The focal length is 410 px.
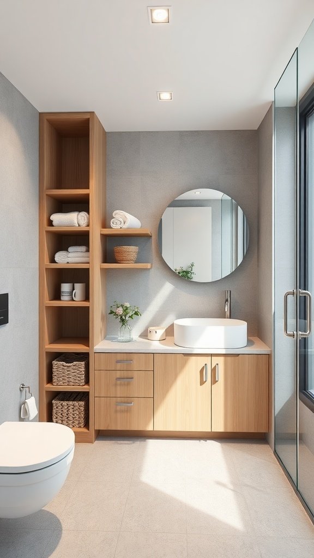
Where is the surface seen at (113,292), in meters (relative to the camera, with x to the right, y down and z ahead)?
(-0.38, 0.12, 3.57)

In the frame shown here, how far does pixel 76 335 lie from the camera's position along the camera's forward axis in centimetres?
353

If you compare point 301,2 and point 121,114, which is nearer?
point 301,2

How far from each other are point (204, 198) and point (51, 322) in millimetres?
1627

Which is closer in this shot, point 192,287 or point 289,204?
point 289,204

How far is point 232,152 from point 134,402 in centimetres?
219

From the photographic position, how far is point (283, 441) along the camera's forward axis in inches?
102

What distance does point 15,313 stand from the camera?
8.68 ft

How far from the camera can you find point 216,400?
9.98 ft

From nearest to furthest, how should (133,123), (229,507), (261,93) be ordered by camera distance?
(229,507) < (261,93) < (133,123)

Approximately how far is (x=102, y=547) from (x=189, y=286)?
2.07 metres

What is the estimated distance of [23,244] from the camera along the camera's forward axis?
2770mm

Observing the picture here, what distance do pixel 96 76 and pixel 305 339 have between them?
1.96 m

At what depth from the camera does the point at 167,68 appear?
241 centimetres

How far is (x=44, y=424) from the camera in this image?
2227 millimetres

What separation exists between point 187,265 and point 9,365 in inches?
64.5

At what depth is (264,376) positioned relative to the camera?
118 inches

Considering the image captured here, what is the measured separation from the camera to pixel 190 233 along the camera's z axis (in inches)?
137

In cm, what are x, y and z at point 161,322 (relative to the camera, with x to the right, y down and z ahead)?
(4, 38, 354)

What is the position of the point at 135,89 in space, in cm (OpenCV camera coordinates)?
(-14, -124, 268)

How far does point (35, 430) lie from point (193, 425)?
4.34 ft

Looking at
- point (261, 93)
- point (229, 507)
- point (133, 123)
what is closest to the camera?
point (229, 507)

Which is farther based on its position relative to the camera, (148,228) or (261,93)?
(148,228)
